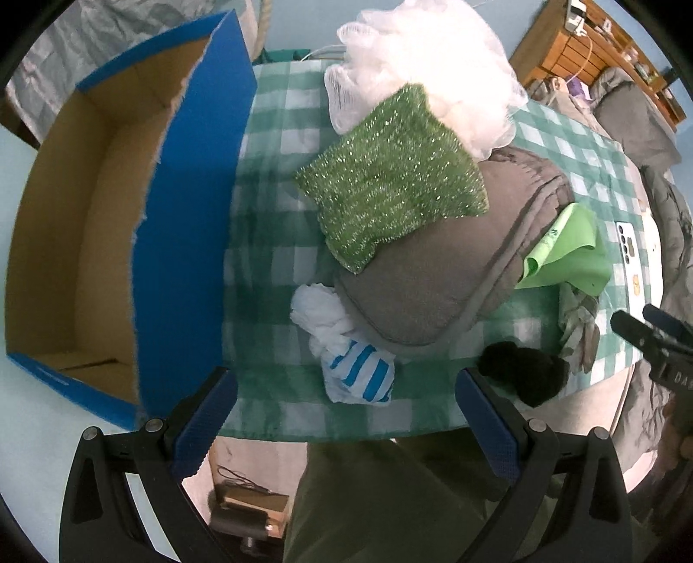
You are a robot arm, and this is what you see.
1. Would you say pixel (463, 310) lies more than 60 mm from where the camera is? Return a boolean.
true
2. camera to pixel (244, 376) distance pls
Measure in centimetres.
~19 cm
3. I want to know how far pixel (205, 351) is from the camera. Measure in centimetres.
~16 cm
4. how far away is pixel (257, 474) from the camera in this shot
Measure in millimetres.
~828 mm
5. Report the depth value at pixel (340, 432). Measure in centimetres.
~19 cm
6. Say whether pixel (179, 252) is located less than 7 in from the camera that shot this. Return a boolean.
true
